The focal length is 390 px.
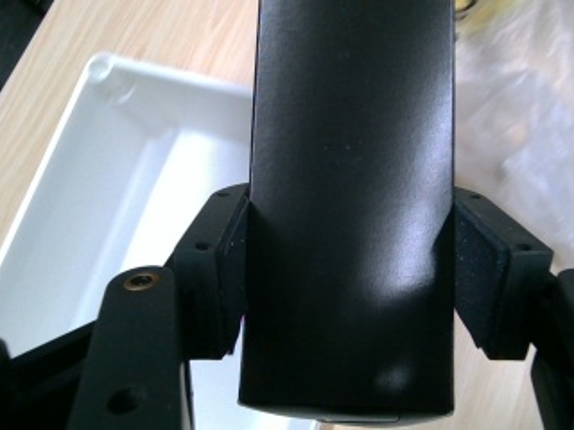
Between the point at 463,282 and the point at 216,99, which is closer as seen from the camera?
the point at 463,282

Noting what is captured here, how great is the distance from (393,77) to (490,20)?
0.27 meters

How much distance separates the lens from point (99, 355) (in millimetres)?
58

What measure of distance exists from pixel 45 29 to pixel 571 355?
474mm

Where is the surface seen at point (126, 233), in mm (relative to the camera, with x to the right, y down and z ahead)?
(-127, 15, 319)

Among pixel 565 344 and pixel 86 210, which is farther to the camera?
pixel 86 210

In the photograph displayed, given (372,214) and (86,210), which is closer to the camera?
(372,214)

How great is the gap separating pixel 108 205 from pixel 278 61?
0.25 metres

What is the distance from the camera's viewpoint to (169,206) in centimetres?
31.9

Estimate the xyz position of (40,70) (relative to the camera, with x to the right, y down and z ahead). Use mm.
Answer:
(-228, -134, 375)

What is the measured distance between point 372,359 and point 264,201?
0.152ft

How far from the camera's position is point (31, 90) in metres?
0.37

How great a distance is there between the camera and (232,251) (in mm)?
87

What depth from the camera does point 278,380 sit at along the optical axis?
0.09 meters

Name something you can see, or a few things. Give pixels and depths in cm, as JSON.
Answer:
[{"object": "tray", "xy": [90, 215], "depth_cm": 29.7}, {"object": "black box", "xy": [350, 180], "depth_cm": 9.7}]

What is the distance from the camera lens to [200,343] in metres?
0.08

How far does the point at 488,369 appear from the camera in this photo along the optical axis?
0.25 meters

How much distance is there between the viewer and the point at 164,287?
0.07 metres
